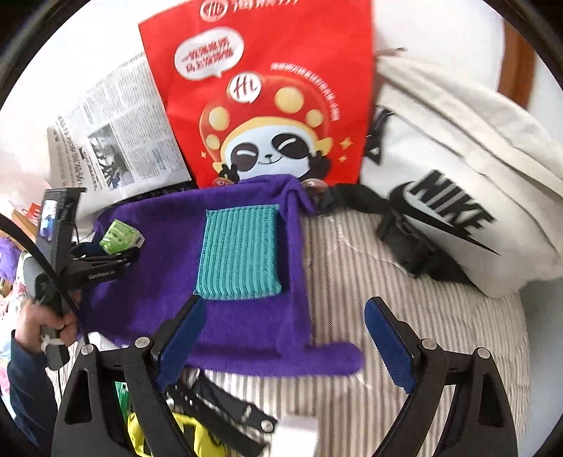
1. Farther one, the striped bedding seen at x=352, y=264 or the white Nike bag seen at x=457, y=175?
the striped bedding
2. What's the z-distance of the spot at pixel x=258, y=243 from the camera?
22.9 centimeters
3. The ribbed teal cloth seen at x=239, y=256 — depth?
22.3 centimeters
4. Check whether the distance from the camera to the spot at pixel x=230, y=342 is below 10 centimeters. Answer yes or no.
no
5. Tell me the distance between the camera and the pack seen at x=119, y=239.
24.3 centimeters
6. How far into the scene is the spot at pixel x=144, y=266, counting from the camera?
24.7 centimeters
